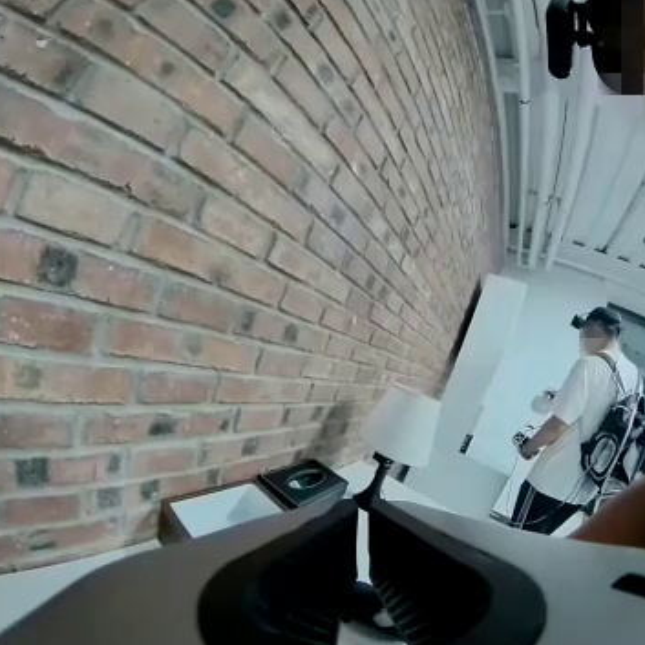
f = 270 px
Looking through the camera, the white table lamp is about 685 mm away.
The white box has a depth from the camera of 394 mm.
